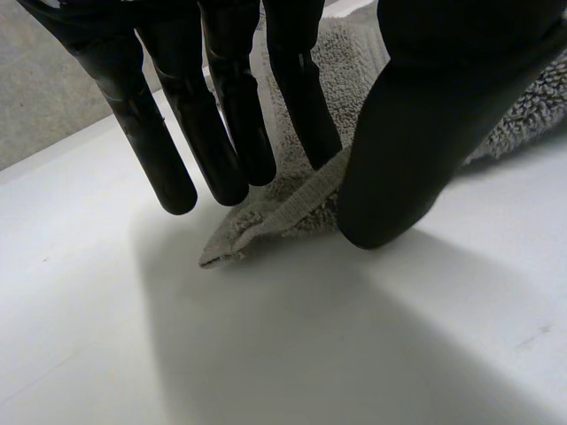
Prompt: I want to know how far the surface at x=19, y=334 is from the surface at x=121, y=302. [centimetres]
Response: 5.0 centimetres

Prompt: Estimate the distance between the camera and the surface at x=56, y=287. [centimetres]
Response: 16.2 centimetres

Prompt: How far apart are the surface at x=121, y=348 and the surface at x=56, y=287 in real space, point to point? [centimetres]
Response: 7.3 centimetres

Prompt: What's the camera depth reading for the surface at x=121, y=302? [centimetres]
Response: 13.4 centimetres

Prompt: what depth is the surface at x=41, y=136 at
[centimetres]
Response: 54.1 centimetres

Prompt: Between the surface at x=140, y=326 and the surface at x=19, y=334, which is further from where the shot was taken?
Response: the surface at x=19, y=334

Prompt: Distance, the surface at x=140, y=326 to the surface at x=41, y=136? [centimetres]
Response: 56.1 centimetres

